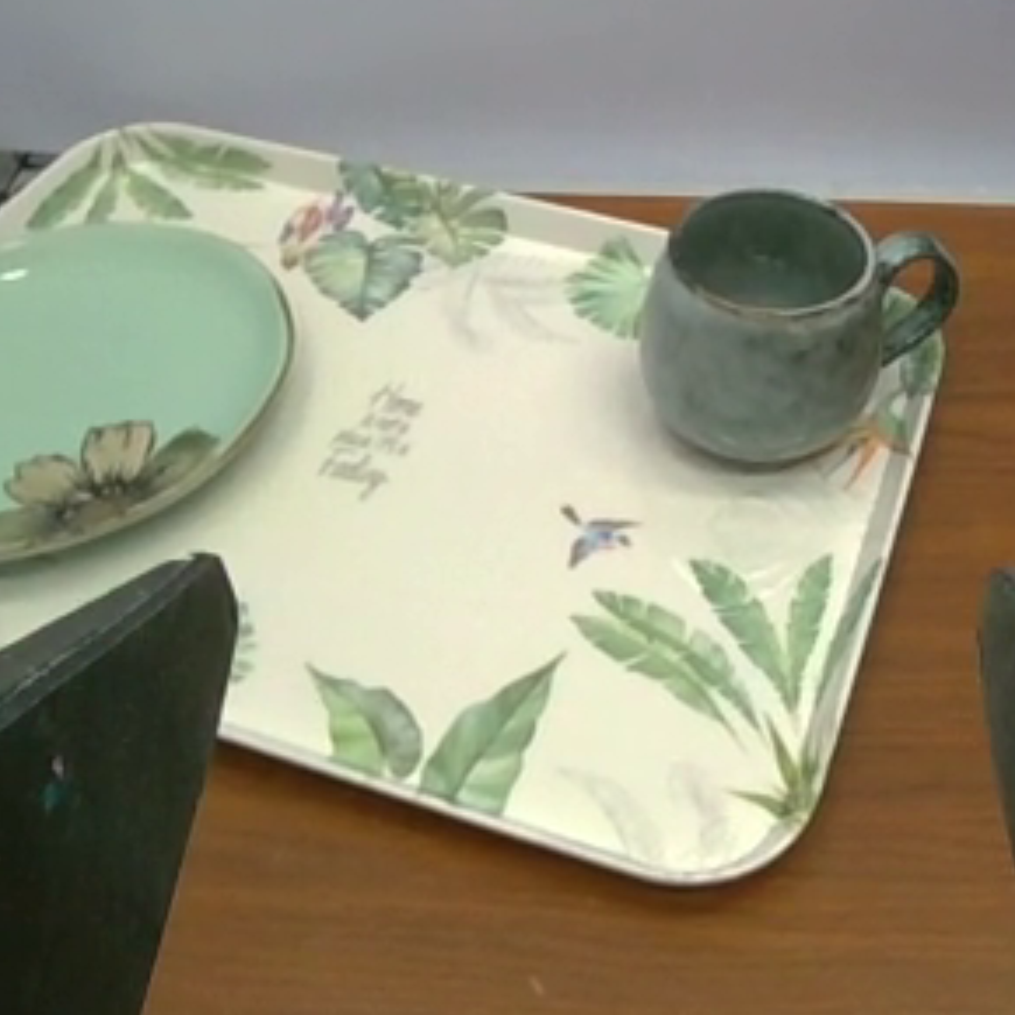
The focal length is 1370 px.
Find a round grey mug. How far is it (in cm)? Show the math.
Location: (768, 323)
Opposite edges: (733, 466), (834, 208)
Size in the image = sqrt((834 - 733)^2 + (466 - 208)^2) = 277 px
Actual size: about 10.9 cm
Depth = focal length * actual size / size in the image = 1370 * 10.9 / 277 = 53.9 cm
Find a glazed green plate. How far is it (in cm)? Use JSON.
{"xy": [43, 383], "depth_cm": 56.9}
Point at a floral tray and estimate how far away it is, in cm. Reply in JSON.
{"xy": [554, 614], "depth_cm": 50.1}
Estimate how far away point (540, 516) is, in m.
0.53
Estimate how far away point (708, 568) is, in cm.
51.8
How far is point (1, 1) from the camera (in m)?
0.68
